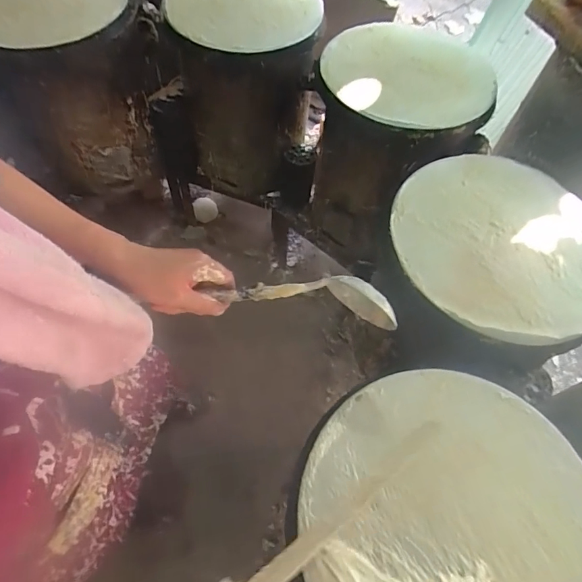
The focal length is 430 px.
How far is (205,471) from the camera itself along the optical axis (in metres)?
1.216

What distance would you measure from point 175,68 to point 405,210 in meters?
0.764

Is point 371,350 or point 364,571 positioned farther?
point 371,350

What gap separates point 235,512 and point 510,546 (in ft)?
2.753

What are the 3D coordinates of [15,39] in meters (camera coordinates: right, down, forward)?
(-0.581, -0.532, 0.902)

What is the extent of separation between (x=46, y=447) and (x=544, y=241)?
787 mm

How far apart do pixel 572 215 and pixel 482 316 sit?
309mm

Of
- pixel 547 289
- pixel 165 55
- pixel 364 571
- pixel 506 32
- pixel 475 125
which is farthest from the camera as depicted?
pixel 506 32

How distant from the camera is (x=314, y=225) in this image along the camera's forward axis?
131.1 centimetres

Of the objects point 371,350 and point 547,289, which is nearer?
point 547,289

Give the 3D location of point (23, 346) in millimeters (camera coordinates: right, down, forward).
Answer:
(-163, 33, 264)

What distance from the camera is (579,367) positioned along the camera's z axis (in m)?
1.512

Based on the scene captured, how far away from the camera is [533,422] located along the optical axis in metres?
0.586

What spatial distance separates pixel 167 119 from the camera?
4.008 feet

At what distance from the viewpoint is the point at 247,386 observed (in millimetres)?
1346

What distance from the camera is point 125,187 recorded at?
1.309 meters

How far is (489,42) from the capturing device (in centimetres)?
136.5

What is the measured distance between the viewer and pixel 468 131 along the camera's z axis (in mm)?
916

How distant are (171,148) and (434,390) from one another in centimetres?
110.7

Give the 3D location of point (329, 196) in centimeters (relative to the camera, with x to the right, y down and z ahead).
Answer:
(10.4, -25.2, 114.6)

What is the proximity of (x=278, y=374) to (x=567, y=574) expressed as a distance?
942 mm

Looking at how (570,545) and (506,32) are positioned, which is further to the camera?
(506,32)

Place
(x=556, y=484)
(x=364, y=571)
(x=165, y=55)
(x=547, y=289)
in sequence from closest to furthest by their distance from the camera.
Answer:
(x=364, y=571), (x=556, y=484), (x=547, y=289), (x=165, y=55)
